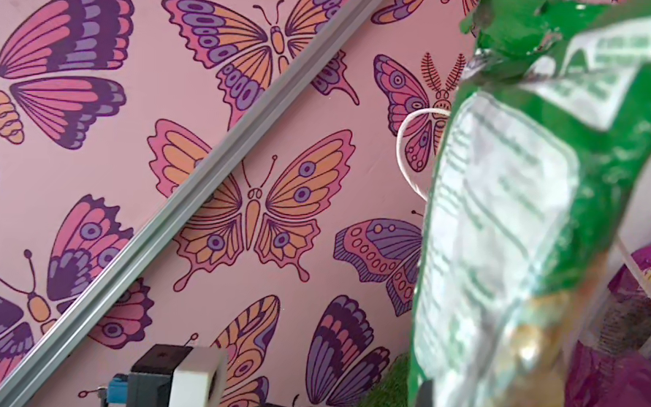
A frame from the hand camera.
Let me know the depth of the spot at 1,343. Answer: ~67.3 centimetres
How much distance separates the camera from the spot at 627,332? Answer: ~34.8 centimetres
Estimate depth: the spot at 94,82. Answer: ~62.5 centimetres
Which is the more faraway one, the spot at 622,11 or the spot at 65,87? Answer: the spot at 65,87
